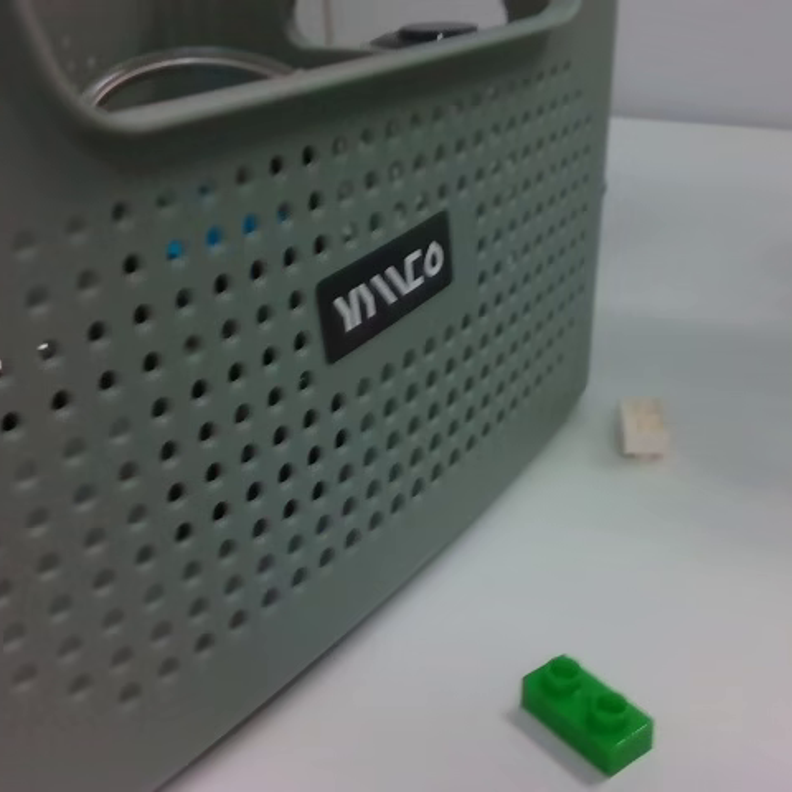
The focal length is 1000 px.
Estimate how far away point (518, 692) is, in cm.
27.4
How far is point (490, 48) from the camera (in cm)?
27.3
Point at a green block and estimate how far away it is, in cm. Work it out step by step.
Position in the image: (599, 725)
Edges: (533, 672), (641, 756)
Size in the image = sqrt((641 - 533)^2 + (756 - 672)^2) = 137 px
Actual size ≈ 3.3 cm
Depth = focal length * actual size / size in the image = 1000 * 3.3 / 137 = 24.1 cm
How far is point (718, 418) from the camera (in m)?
0.410
